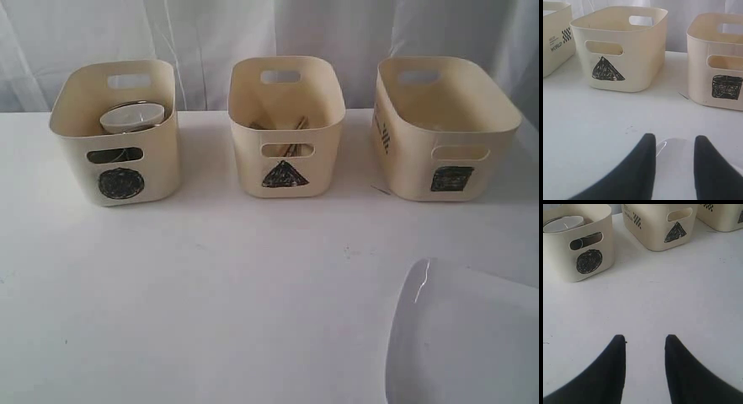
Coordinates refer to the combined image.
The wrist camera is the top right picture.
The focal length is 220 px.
Question: 380 mm wide hole, the triangle bin at (639, 57) pass or not
Return a boolean.
Answer: True

Question: Can you see whether the large white square plate at (675, 171) or the triangle bin at (639, 57) is farther from the camera?
Answer: The triangle bin

